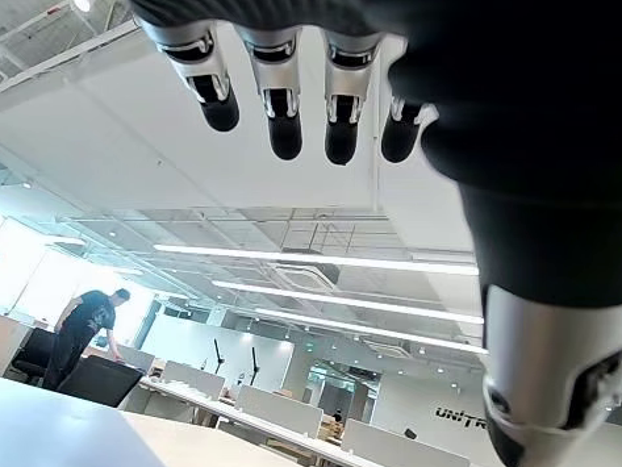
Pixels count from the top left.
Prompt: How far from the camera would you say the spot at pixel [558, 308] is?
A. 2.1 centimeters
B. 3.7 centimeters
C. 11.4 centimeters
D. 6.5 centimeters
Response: D

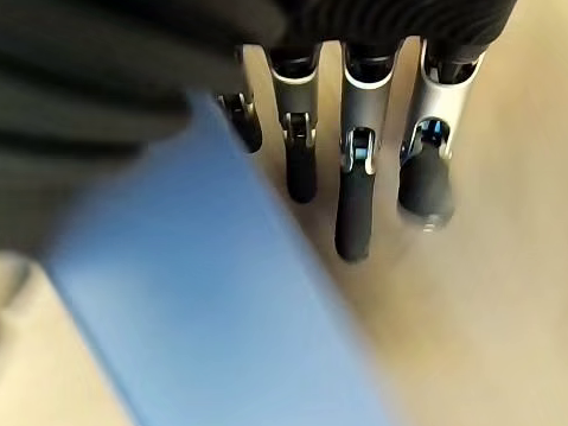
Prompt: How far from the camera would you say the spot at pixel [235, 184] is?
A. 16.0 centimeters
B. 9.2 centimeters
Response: B

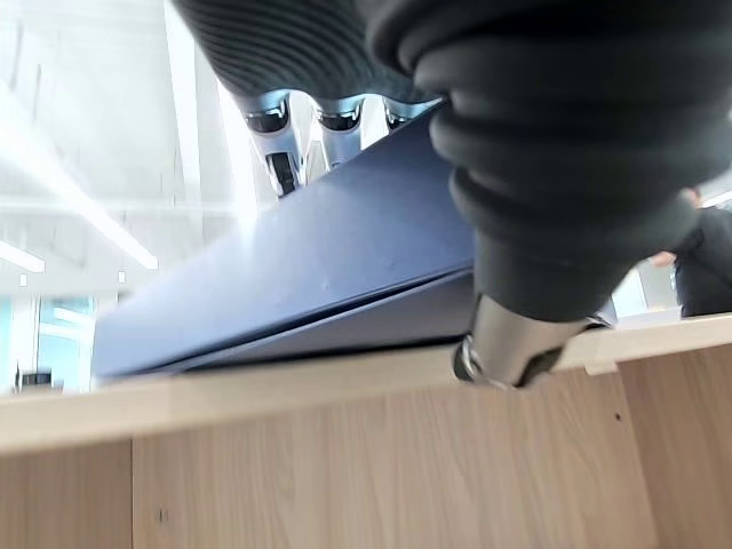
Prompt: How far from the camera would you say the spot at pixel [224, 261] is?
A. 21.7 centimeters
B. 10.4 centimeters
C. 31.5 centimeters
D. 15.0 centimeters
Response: D

